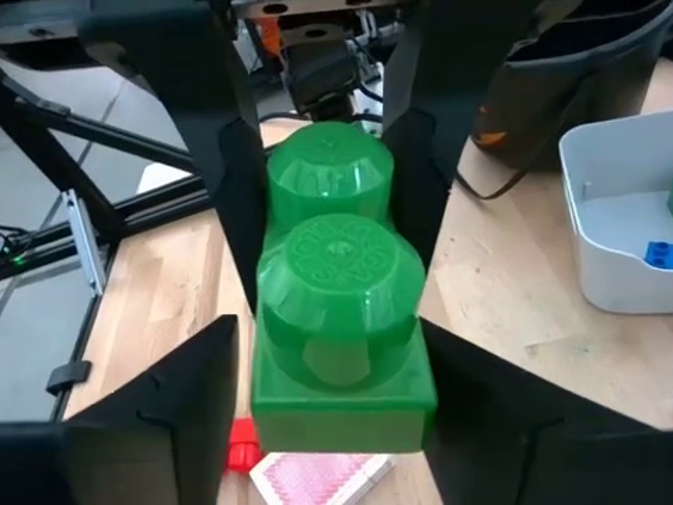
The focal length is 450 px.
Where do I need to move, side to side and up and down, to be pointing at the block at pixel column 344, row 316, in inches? 0.0 to the right, 0.9 up
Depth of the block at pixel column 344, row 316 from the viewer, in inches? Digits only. 2.7
